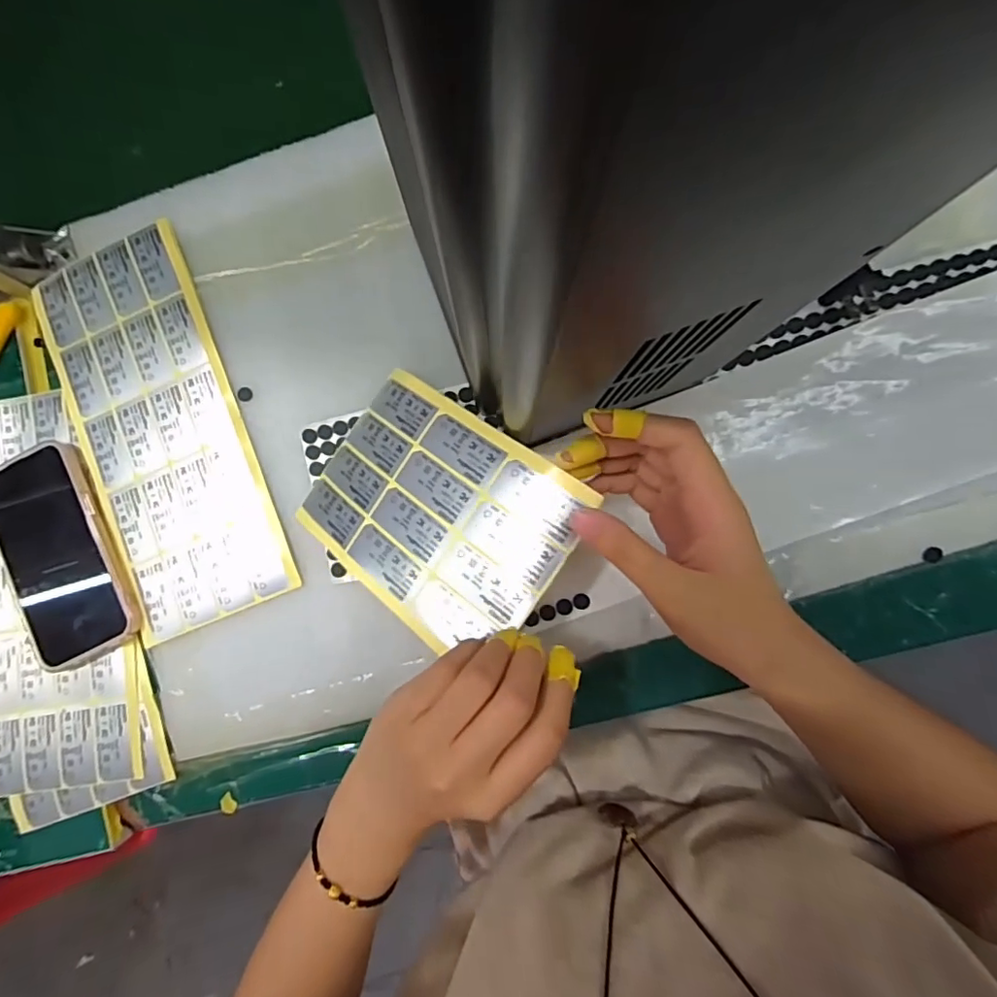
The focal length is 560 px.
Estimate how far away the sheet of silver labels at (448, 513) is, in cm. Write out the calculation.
Opposite edges: (338, 446), (549, 587)
Physical span ≈ 14.8 cm
Span in the image = sqrt((549 - 338)^2 + (587 - 446)^2) = 254 px
Depth = focal length * physical span / span in the image = 560 * 14.8 / 254 = 32.6 cm
